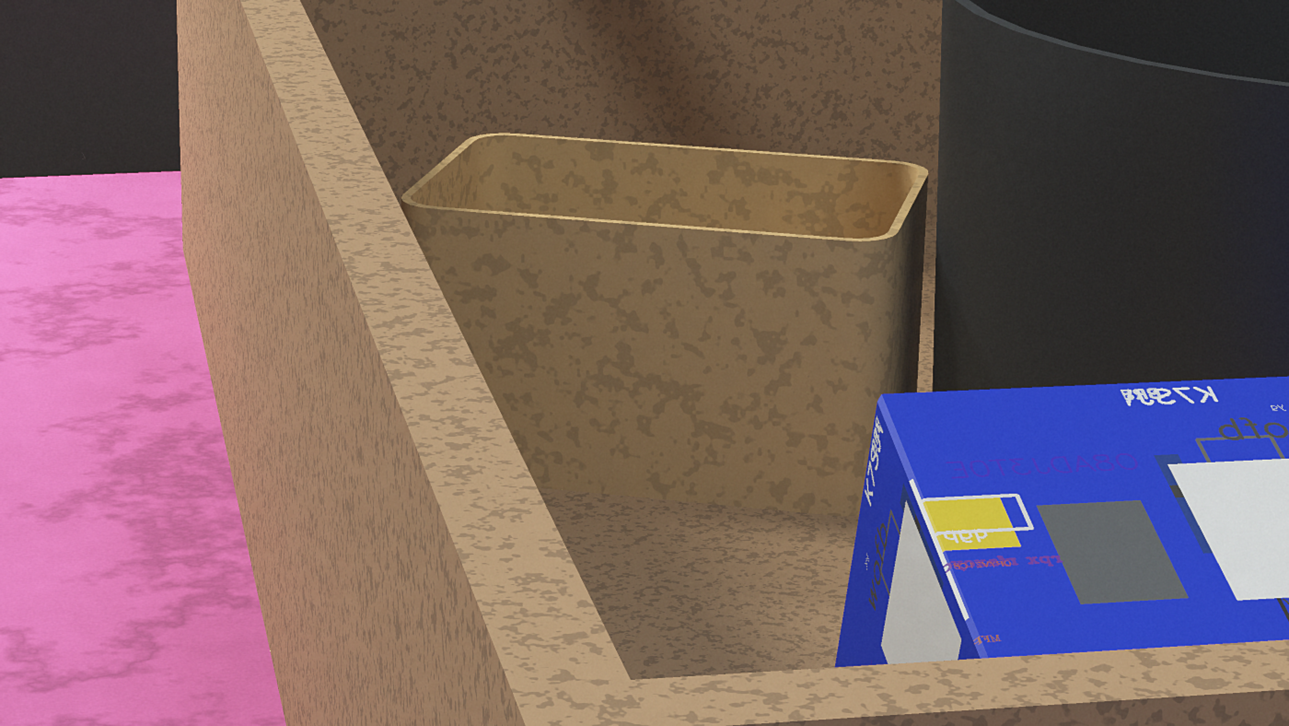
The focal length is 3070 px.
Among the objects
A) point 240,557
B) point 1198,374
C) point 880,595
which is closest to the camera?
point 880,595

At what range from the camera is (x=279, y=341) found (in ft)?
1.808

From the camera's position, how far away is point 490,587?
31.9 cm

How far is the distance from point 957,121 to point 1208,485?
0.655 ft

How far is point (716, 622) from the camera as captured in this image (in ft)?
2.019

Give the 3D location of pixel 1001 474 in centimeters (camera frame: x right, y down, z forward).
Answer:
(5.3, 1.7, 45.6)

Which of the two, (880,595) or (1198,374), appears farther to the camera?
(1198,374)

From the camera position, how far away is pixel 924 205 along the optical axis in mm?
712

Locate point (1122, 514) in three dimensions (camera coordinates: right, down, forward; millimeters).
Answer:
(70, 22, 450)

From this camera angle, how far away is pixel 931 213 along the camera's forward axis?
0.909 meters

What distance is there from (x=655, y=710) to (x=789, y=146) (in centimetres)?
61.3

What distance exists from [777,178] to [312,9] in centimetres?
18.4

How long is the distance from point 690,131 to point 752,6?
0.131 feet

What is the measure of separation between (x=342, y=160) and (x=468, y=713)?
0.182 meters

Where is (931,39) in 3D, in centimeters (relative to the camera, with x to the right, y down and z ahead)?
(8.3, -9.4, 89.3)

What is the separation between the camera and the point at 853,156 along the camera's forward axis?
0.899 m

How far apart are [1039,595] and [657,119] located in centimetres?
46.4

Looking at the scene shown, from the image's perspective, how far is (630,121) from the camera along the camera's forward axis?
882 mm

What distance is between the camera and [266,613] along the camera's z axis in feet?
2.000

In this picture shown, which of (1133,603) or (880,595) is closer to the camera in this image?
(1133,603)

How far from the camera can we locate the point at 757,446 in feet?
2.212

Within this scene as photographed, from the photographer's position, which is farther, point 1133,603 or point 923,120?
point 923,120

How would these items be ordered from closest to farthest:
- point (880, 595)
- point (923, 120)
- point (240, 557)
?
point (880, 595) → point (240, 557) → point (923, 120)
